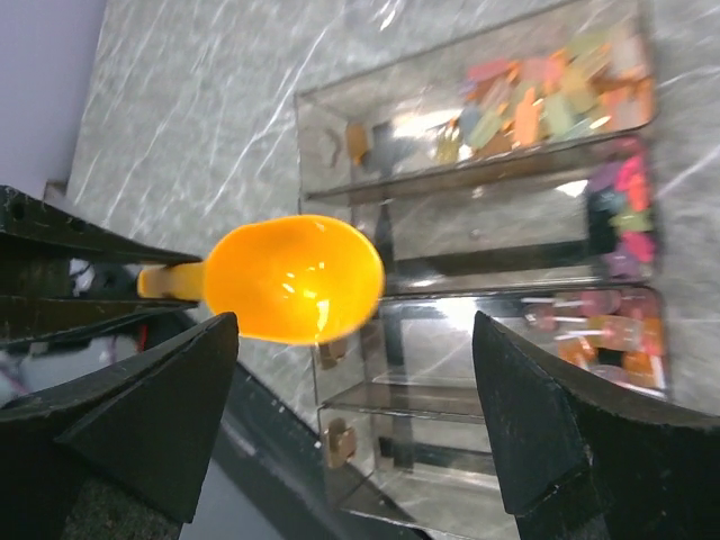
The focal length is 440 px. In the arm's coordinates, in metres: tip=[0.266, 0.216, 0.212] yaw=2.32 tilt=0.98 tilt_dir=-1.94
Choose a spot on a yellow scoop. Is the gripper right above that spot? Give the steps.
Yellow scoop: at (300, 278)
Where the gripper would land: (517, 286)
Offset right in the image ≈ -0.077 m
Offset up in the image ≈ 0.009 m
Image right, in the arm's axes = (cos(yaw), sin(yaw)) = (cos(2.32), sin(2.32)) = (-0.681, 0.732)
Image up, in the arm's axes = (-sin(yaw), cos(yaw)) = (-0.732, -0.681)
Move = offset right * image right + offset up * image up = -0.077 * (-0.681, 0.732) + 0.009 * (-0.732, -0.681) = (0.046, -0.062) m
New position = tip + move = (0.266, 0.216) + (0.046, -0.062) = (0.312, 0.154) m
Distance to move = sqrt(0.046^2 + (-0.062)^2) = 0.077 m
Lined up (within 0.02 m)? 0.077 >= 0.02, so no
